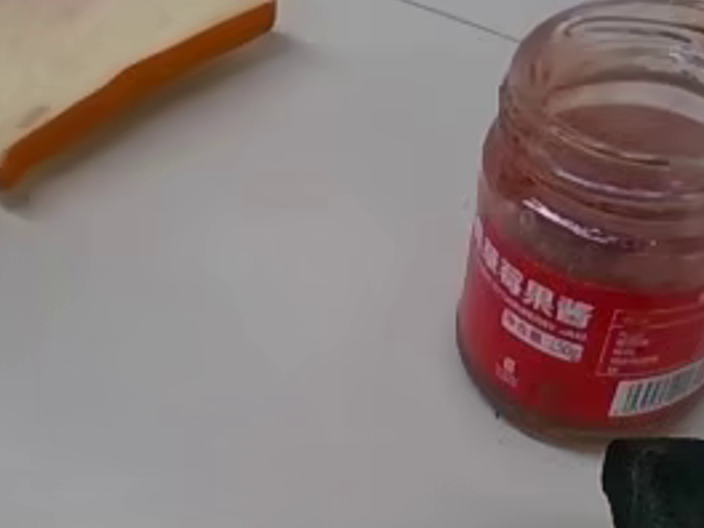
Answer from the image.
depth of the spot at (254, 28)
I need it in centimeters. -> 35.3
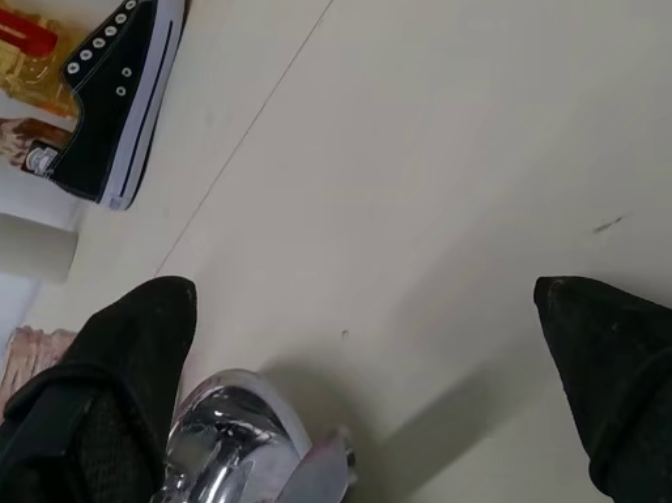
depth of the spot at (100, 412)
I need it in centimeters. -> 6.1
